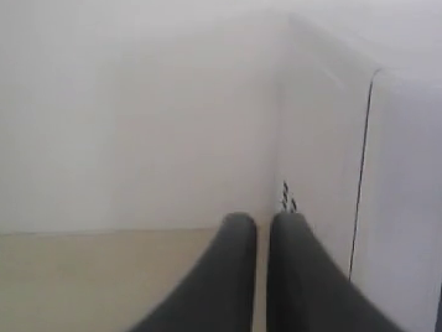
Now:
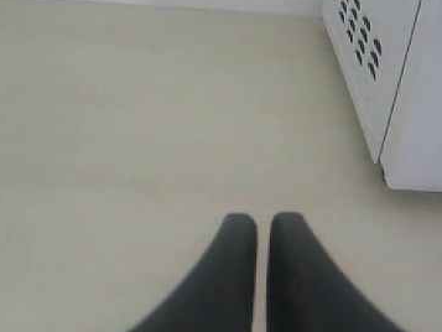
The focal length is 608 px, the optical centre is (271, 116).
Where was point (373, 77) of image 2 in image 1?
hidden
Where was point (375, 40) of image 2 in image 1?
hidden
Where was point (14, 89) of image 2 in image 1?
out of view
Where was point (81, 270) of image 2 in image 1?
out of view
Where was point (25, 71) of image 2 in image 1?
out of view
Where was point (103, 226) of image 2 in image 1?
out of view
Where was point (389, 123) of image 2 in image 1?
out of view
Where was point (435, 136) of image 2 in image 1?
out of view
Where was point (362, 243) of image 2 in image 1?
out of view
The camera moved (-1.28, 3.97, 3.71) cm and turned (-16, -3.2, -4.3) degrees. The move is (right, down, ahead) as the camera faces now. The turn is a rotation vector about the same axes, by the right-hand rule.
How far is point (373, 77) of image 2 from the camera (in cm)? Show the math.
Same point in image 1: hidden, so can't triangulate
Depth ≈ 45.1 cm
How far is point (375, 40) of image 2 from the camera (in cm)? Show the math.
Same point in image 1: hidden, so can't triangulate
Depth ≈ 45.0 cm
